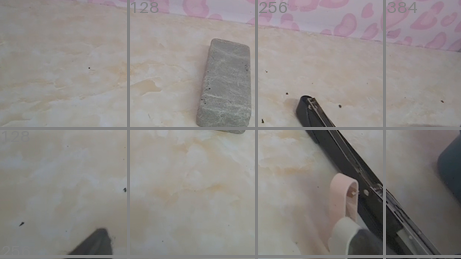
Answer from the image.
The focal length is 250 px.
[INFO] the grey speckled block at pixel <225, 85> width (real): 6.5 cm
